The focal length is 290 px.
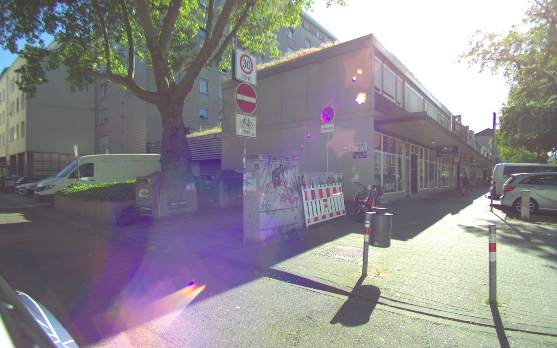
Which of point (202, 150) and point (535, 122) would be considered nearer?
point (535, 122)

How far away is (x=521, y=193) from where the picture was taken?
10564 mm

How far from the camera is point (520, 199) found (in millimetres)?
10626

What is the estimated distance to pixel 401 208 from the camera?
1126 centimetres

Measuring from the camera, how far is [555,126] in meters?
8.53

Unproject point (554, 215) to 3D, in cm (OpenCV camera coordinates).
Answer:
(968, 144, 1000)

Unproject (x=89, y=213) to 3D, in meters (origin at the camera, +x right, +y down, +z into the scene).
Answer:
(-6.82, 1.47, 10.67)

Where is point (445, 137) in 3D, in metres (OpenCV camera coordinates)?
(9.66, -1.96, 16.32)

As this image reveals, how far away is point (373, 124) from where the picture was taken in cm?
1251

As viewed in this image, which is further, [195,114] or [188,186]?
[195,114]

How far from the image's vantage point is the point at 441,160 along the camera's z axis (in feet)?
78.8

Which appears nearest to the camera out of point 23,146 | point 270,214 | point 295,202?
point 270,214

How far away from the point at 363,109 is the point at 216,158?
11024 mm

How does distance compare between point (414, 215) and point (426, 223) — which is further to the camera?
point (414, 215)

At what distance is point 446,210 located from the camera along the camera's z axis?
10.6m

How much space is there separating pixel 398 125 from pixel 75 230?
12715 millimetres

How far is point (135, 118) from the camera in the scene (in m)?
26.5

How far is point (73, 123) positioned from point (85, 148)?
275cm

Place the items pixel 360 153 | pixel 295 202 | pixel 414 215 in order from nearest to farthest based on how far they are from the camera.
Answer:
pixel 295 202 → pixel 414 215 → pixel 360 153

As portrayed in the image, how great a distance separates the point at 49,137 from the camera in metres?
29.7

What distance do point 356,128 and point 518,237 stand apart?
7.48 m

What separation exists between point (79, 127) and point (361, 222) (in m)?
34.1

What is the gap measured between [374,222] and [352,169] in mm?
4855
